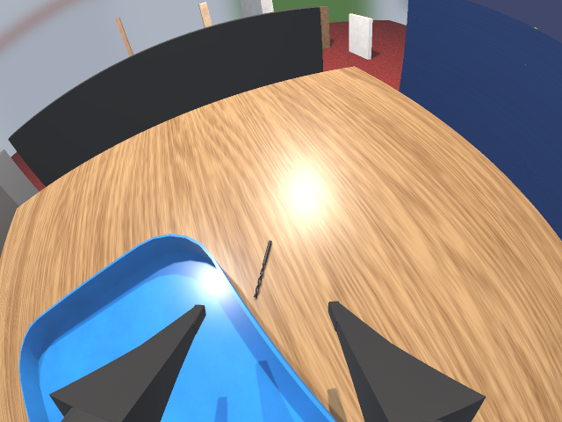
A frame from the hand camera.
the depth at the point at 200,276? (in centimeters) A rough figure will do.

21

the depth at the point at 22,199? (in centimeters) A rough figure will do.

89

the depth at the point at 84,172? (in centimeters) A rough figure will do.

36

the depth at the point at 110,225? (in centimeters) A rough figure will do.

27

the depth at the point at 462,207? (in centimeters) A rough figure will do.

23

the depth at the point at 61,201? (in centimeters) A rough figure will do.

32

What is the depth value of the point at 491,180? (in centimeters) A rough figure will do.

24

